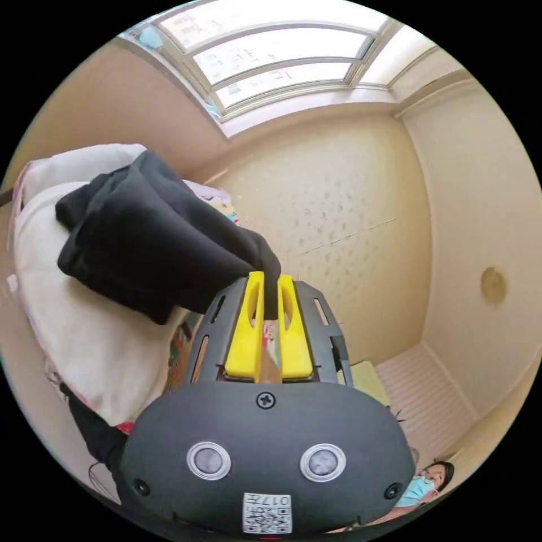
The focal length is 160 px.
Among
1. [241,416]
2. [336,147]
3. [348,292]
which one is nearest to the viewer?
[241,416]

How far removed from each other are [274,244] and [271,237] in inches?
3.27

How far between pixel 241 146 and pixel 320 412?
79.37 inches

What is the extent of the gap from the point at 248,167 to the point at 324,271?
148.8cm

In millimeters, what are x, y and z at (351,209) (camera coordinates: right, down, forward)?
(868, -743, 1557)

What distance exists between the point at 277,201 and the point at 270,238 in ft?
1.366

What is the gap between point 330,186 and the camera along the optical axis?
1478mm

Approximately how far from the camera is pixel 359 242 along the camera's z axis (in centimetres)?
170.6

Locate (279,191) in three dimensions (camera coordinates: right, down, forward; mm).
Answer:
(69, -889, 1545)

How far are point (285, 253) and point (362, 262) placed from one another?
97.5 centimetres

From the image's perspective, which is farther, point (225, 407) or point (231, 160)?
point (231, 160)

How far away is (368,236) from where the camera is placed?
166.9 centimetres

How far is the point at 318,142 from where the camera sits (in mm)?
1288

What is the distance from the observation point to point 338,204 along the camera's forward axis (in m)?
1.548

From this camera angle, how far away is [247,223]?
1.711 meters

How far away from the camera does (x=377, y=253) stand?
1730 mm

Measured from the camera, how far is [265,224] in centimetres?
170.2

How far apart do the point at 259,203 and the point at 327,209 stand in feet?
2.394

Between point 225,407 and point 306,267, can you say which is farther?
point 306,267

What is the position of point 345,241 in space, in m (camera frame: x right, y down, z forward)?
(0.836, -0.398, 1.720)

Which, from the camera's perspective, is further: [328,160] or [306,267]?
[306,267]

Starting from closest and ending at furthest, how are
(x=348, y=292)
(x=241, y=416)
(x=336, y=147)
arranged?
(x=241, y=416)
(x=336, y=147)
(x=348, y=292)

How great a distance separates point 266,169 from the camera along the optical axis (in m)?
1.468
